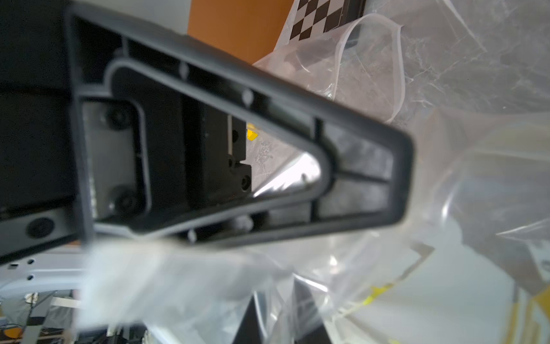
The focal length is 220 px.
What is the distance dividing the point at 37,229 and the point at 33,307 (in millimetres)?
775

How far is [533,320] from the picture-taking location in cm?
15.6

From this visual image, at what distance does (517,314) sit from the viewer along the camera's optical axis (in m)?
0.16

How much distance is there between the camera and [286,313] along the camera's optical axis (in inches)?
2.93

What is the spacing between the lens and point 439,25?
0.26m

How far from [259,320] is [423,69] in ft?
1.05

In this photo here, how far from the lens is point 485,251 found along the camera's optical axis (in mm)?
182

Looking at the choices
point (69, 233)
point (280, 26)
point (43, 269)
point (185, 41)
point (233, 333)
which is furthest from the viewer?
point (280, 26)

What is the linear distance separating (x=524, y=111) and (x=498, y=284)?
14.3 centimetres

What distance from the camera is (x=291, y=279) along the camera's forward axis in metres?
0.09

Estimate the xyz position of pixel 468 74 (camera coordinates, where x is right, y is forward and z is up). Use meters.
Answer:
(0.212, 0.226, 0.099)

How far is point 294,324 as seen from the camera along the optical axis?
0.229 ft

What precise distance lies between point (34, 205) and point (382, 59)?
383 millimetres

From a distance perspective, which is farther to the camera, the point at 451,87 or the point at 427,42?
the point at 427,42

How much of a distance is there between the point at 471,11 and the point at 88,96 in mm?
366

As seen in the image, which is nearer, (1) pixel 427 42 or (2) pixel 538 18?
(2) pixel 538 18

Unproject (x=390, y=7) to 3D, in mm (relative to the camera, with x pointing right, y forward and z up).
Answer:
(185, 333, 245)

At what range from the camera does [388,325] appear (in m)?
0.23

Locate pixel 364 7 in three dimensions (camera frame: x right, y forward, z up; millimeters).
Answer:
(162, 375, 275)

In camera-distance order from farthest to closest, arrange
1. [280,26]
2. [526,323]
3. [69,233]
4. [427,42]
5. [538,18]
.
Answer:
[280,26]
[427,42]
[538,18]
[526,323]
[69,233]

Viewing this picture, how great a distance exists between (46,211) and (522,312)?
0.935 feet

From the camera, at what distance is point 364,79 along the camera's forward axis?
336mm

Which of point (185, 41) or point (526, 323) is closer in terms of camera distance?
point (185, 41)
